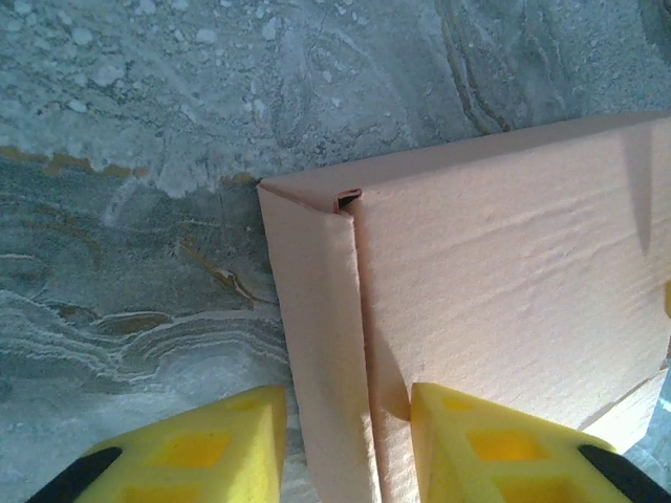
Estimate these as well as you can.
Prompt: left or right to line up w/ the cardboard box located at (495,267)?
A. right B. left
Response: A

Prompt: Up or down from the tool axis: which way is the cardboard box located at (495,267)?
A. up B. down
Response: A

